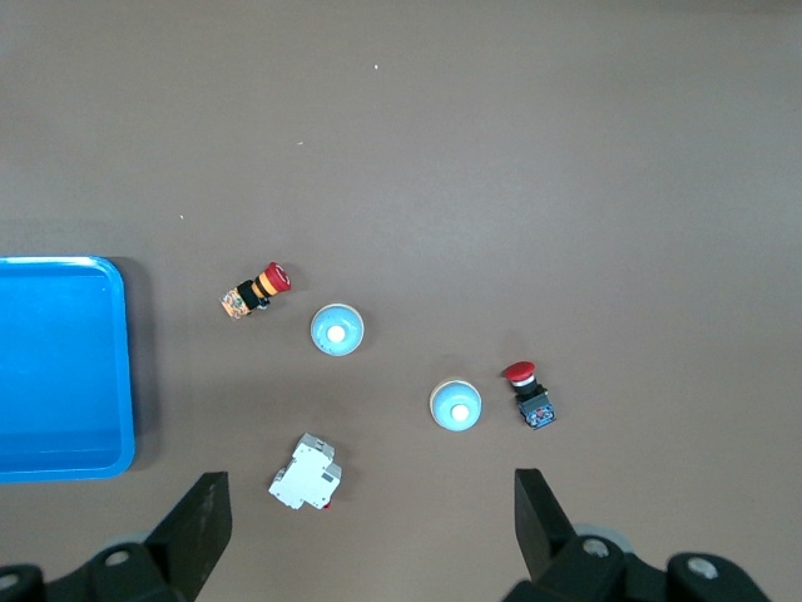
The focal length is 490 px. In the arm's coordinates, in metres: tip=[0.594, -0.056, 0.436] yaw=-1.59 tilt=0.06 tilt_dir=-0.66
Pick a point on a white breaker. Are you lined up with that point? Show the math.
White breaker: pixel (310, 477)
Going straight down, the gripper lands at: (380, 326)
Offset right in the picture ≈ -0.086 m
Offset up in the picture ≈ -0.176 m
Picture right, in the arm's axes = (cos(yaw), sin(yaw)) = (cos(-1.59), sin(-1.59)) = (-0.019, -1.000)
Picture up, in the arm's axes = (-sin(yaw), cos(yaw)) = (1.000, -0.019)
Move = offset right × picture right + offset up × picture up = -0.086 × (-0.019, -1.000) + (-0.176) × (1.000, -0.019) = (-0.174, 0.089) m
Target = tip + move = (0.594, -0.056) + (-0.174, 0.089) = (0.420, 0.033) m
Length of the move = √((-0.174)² + 0.089²) = 0.195 m
Lined up (within 0.02 m)? 0.195 ≥ 0.02, so no
